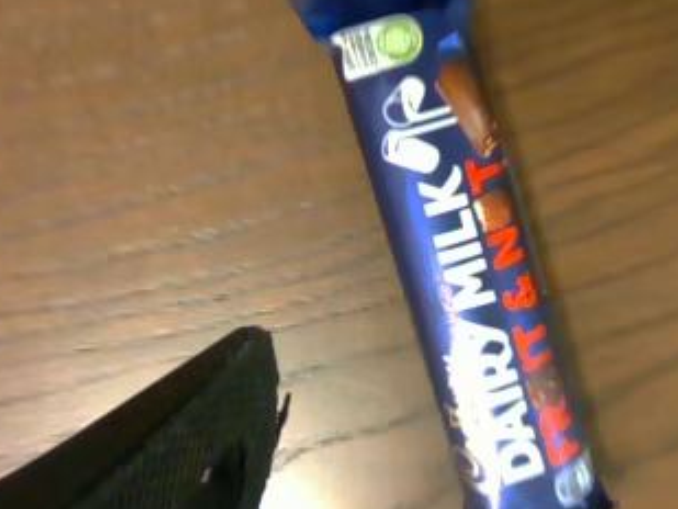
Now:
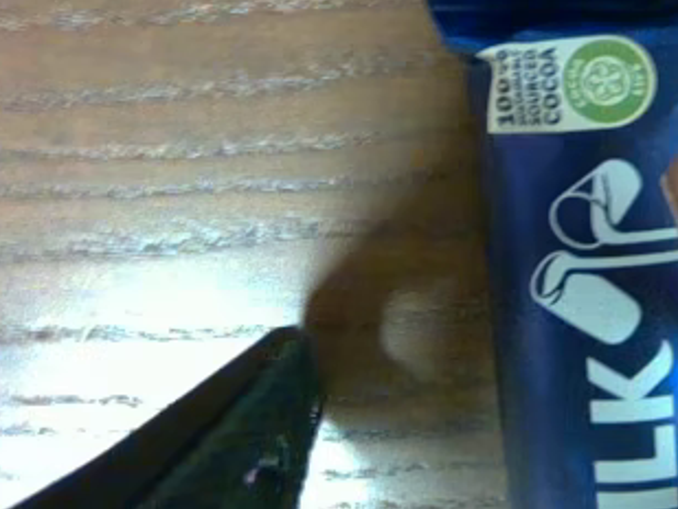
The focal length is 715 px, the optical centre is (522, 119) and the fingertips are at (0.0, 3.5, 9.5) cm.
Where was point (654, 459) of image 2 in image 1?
[463, 228]
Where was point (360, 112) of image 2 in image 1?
[279, 93]
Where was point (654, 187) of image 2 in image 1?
[432, 87]
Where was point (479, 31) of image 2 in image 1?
[328, 31]
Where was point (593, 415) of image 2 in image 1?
[426, 212]
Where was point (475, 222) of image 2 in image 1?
[356, 141]
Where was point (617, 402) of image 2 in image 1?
[437, 202]
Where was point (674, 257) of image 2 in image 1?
[451, 122]
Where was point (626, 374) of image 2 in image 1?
[438, 186]
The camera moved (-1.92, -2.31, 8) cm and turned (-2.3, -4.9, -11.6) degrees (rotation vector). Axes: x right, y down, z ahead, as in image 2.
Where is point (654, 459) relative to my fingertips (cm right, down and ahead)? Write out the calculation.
Same point in image 1: (463, 228)
Lens distortion: small
With the camera's turn undone = (463, 228) rotated by (2.3, 4.9, 11.6) degrees = (506, 191)
Disparity in y = 191 - 459 = -268 px
Pixels from centre = 191 - 119 = 72 px
Depth = (focal length * move down - pixels from centre * move ahead) / disparity = (715 * (-2.31) - 72 * 8) / (-268) = (-1651.65 - 576) / (-268) = -2227.65 / (-268) = 8.3 cm
Right of the camera = (x - centre x) * depth / focal length = (654 - 522) * 8.3 / 715 = 1.5 cm
Down from the camera = (y - centre y) * depth / focal length = (459 - 119) * 8.3 / 715 = 3.9 cm
Offset = (right, down, depth) - fingertips = (1.5, 3.9, 8.3) - (0.0, 3.5, 9.5) = (1.5, 0.4, -1.2) cm
Would the fingertips close on that exact spot? yes
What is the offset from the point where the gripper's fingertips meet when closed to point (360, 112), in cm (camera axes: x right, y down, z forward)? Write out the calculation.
Same point in image 1: (279, 93)
Lens distortion: small
With the camera's turn undone = (279, 93) rotated by (2.3, 4.9, 11.6) degrees = (357, 24)
Disparity in y = 24 - 112 = -88 px
Pixels from centre = 24 - 119 = -95 px
Depth = (focal length * move down - pixels from centre * move ahead) / disparity = (715 * (-2.31) - (-95) * 8) / (-88) = (-1651.65 - (-760)) / (-88) = -891.65 / (-88) = 10.1 cm
Right of the camera = (x - centre x) * depth / focal length = (360 - 522) * 10.1 / 715 = -2.3 cm
Down from the camera = (y - centre y) * depth / focal length = (112 - 119) * 10.1 / 715 = -0.1 cm
Offset = (right, down, depth) - fingertips = (-2.3, -0.1, 10.1) - (0.0, 3.5, 9.5) = (-2.3, -3.6, 0.6) cm
Would the fingertips close on that exact spot? no
